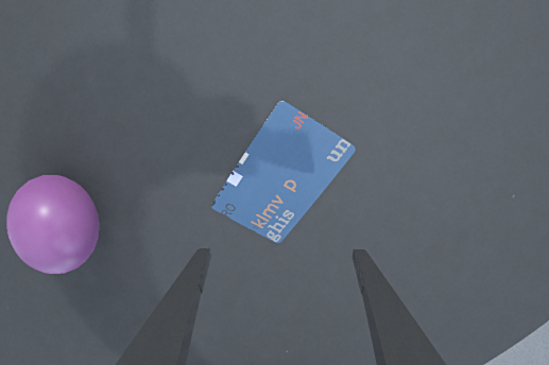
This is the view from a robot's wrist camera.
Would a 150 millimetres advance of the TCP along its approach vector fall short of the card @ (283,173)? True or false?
False.
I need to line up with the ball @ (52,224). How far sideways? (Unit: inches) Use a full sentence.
Measured left/right from the fingertips, the ball @ (52,224) sits 5.3 inches to the left.
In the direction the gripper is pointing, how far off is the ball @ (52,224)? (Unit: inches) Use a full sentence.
The axial distance from the jaws to the ball @ (52,224) is 0.7 inches.
